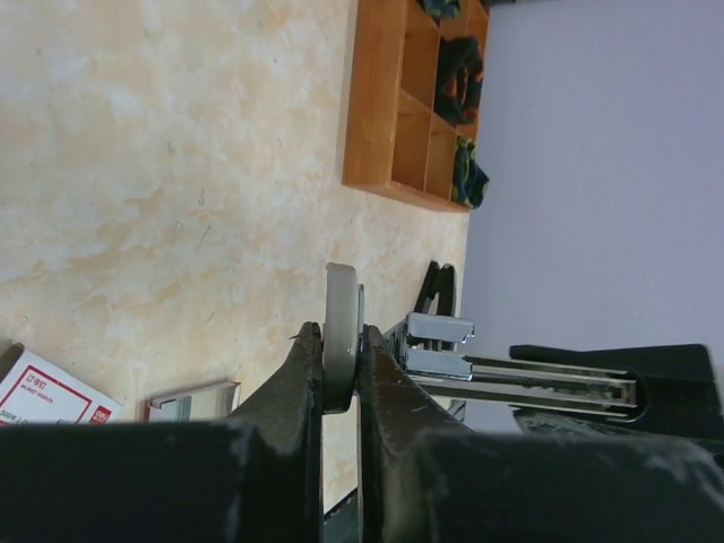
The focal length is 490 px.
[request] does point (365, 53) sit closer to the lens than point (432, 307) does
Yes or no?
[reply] yes
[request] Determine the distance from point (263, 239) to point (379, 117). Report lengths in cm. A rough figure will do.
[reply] 16
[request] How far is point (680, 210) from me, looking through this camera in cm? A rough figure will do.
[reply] 76
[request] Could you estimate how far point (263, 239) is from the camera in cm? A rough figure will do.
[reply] 37
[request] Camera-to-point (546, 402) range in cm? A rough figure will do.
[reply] 26
